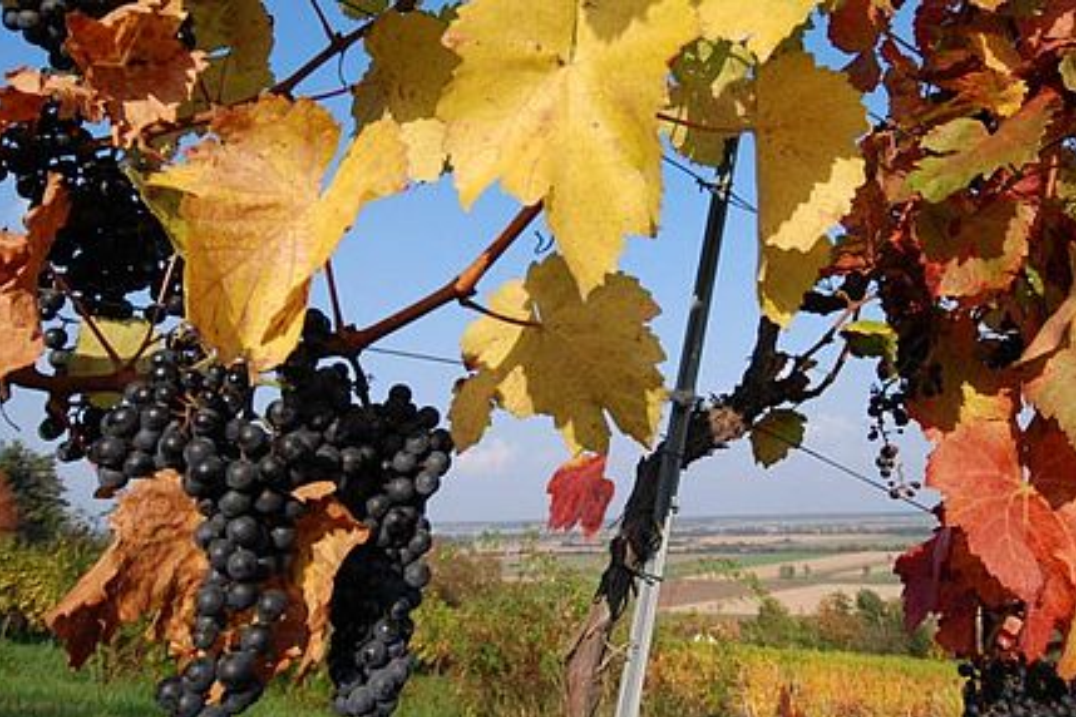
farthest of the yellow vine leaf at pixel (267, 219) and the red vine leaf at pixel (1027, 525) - the red vine leaf
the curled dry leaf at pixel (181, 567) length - 13.6 cm
